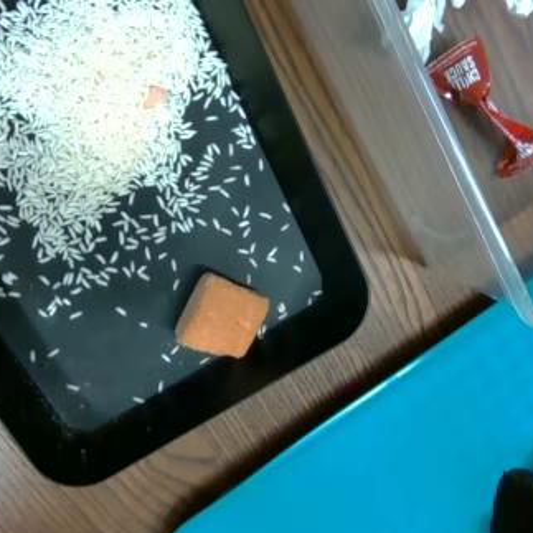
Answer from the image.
Relative to the gripper, how far over to the left or right is the black tray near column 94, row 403? Round it.
8 cm to the left.
Relative to the gripper, how far over to the left or right is the red wrapper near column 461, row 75? Round it.
12 cm to the right.
How deep is the red wrapper relative to the fingertips, in the gripper's pointing direction? Round it.
23 cm.
